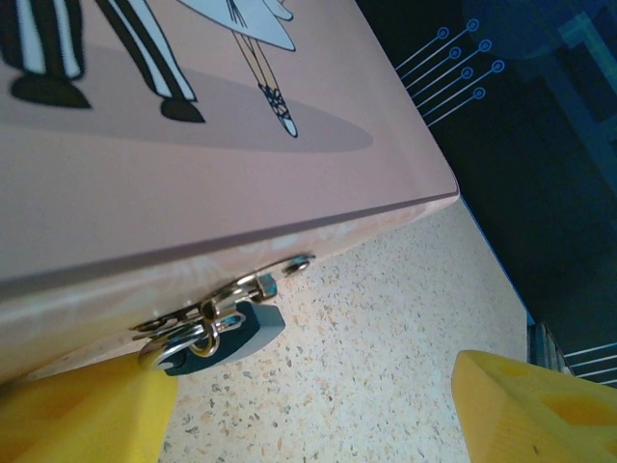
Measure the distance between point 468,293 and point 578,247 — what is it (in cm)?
30.1

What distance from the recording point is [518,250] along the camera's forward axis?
598 mm

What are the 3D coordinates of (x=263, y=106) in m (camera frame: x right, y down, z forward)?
(-0.011, -0.030, 0.090)

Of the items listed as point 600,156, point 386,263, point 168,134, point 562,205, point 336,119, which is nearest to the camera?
point 168,134

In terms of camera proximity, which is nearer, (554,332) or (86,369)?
(86,369)

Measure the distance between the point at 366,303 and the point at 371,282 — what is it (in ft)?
0.065

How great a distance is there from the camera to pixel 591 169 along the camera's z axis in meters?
0.527

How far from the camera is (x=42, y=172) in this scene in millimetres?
47

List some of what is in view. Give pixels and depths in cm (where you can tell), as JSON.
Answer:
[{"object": "speckled table", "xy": [386, 338], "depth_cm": 22.5}, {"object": "padlock", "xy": [231, 330]}]

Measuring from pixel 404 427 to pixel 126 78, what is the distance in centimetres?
20.5

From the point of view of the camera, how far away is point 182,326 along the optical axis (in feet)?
0.262

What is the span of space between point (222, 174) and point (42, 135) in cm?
2.8

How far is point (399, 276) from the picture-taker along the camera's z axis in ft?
0.912

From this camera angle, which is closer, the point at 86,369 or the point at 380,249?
the point at 86,369

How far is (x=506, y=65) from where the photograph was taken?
55.3 centimetres

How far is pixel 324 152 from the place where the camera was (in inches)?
4.00

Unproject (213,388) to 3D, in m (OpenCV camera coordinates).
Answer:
(-0.032, 0.054, 0.128)

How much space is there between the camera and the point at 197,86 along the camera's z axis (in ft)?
0.245
